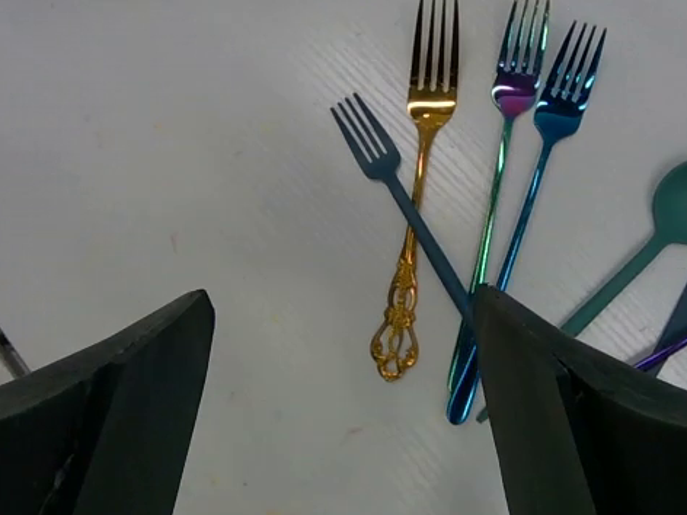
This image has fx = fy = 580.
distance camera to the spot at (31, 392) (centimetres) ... 8.5
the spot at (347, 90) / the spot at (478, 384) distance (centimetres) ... 17.5
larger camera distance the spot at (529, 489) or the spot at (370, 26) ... spot at (370, 26)
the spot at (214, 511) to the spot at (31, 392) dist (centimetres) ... 27.7
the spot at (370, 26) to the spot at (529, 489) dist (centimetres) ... 27.8
